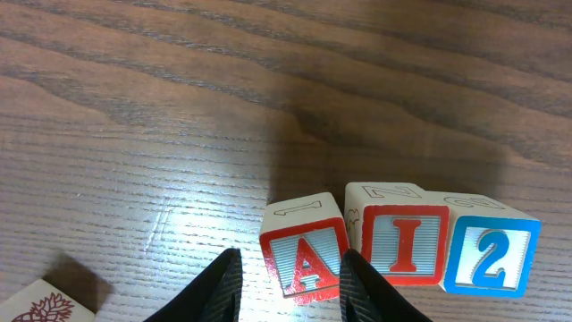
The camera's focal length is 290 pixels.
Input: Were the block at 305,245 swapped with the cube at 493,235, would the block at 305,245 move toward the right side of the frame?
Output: yes
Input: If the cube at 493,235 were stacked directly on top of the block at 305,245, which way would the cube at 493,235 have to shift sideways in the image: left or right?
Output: left
